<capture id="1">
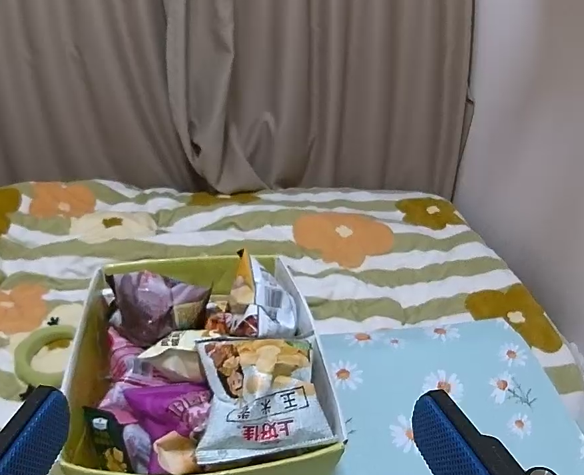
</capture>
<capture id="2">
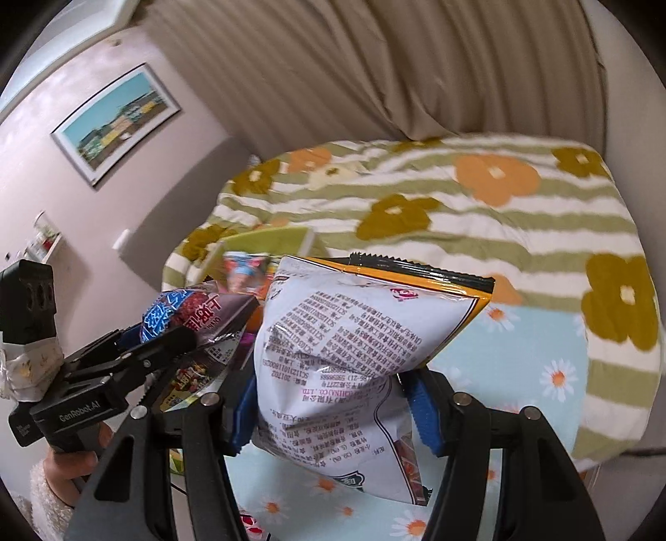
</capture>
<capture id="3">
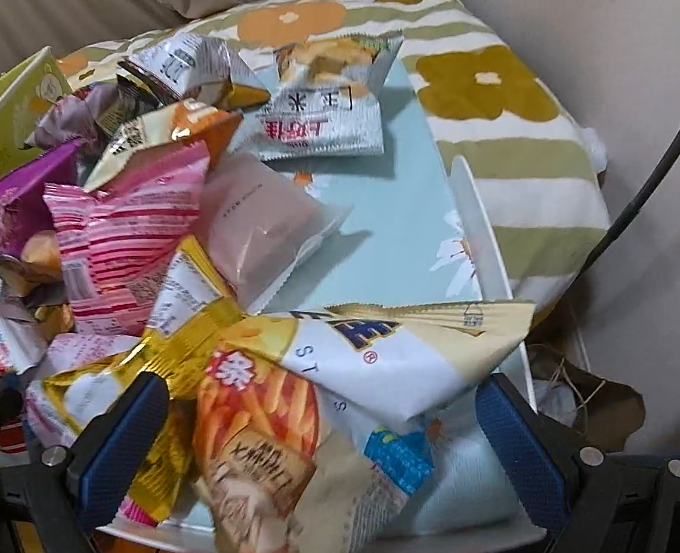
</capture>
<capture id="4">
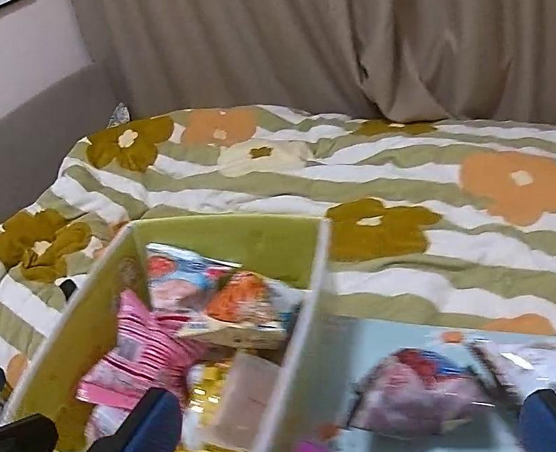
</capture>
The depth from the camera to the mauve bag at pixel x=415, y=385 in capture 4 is 0.30 m.
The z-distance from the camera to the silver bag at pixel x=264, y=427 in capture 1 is 0.31 m.
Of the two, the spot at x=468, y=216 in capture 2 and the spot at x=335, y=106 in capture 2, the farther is the spot at x=335, y=106 in capture 2.
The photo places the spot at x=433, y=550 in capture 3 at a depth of 0.11 m.
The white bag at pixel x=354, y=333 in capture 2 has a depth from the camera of 0.08 m.
